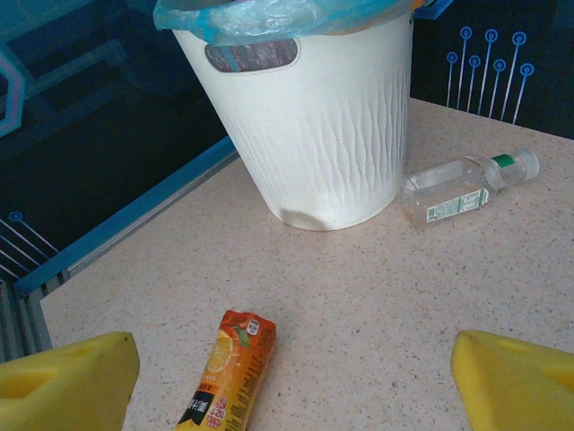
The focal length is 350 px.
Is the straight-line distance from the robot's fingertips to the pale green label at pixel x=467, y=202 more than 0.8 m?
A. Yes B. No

B

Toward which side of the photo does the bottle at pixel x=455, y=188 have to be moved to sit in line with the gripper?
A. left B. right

A

